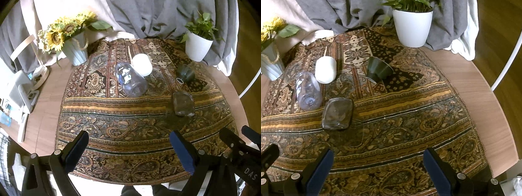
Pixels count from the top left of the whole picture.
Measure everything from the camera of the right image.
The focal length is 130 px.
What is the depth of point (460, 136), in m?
0.250
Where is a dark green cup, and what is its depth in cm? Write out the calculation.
Pixel: (378, 68)
Opposite edges: (367, 64), (386, 78)
Size in pixels = √((386 − 367)² + (78 − 64)²) = 24 px
Real size ≈ 6.3 cm
Distance from the camera = focal length × real size ÷ size in pixels = 130 × 6.3 ÷ 24 = 34.1 cm
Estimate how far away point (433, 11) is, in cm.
31.7
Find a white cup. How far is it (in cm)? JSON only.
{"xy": [326, 69], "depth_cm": 33.4}
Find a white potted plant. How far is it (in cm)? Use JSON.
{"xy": [412, 27], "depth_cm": 34.7}
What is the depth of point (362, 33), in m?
0.516
